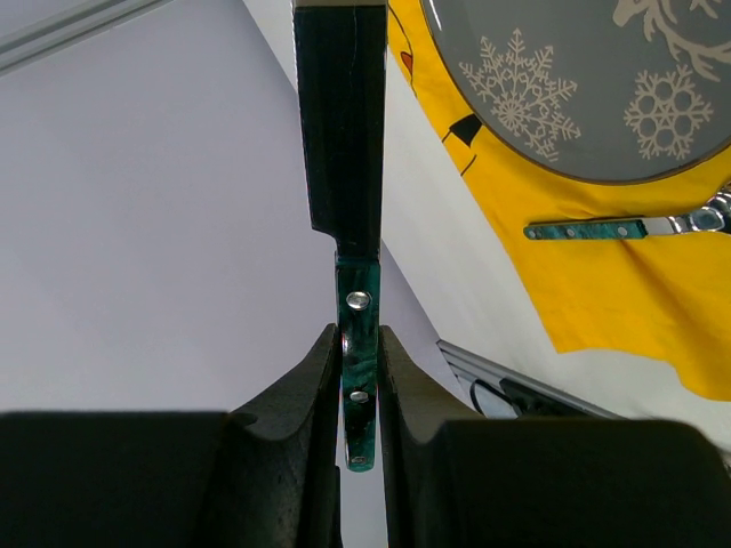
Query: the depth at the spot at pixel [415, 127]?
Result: 43.2 cm
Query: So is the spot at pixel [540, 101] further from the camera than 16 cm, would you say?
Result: yes
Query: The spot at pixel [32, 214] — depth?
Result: 64.4 cm
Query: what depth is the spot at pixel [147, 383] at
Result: 69.4 cm
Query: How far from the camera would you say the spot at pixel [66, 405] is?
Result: 66.4 cm
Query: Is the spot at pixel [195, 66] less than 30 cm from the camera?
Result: no
